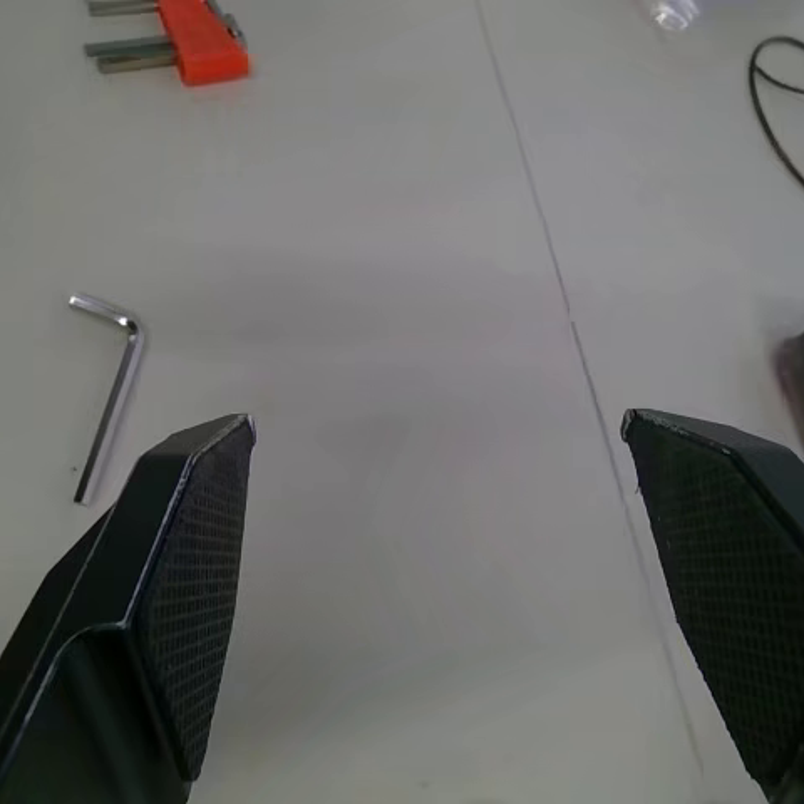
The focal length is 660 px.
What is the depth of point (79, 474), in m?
0.215
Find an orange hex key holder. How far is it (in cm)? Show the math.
Location: (205, 42)
Edge pixels: (99, 42), (245, 42)
Size in pixels = 245 − 99 = 146 px
Actual size ≈ 6.1 cm
Distance = focal length × actual size ÷ size in pixels = 660 × 6.1 ÷ 146 = 27.6 cm
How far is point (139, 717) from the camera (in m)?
0.062
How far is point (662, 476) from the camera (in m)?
0.090
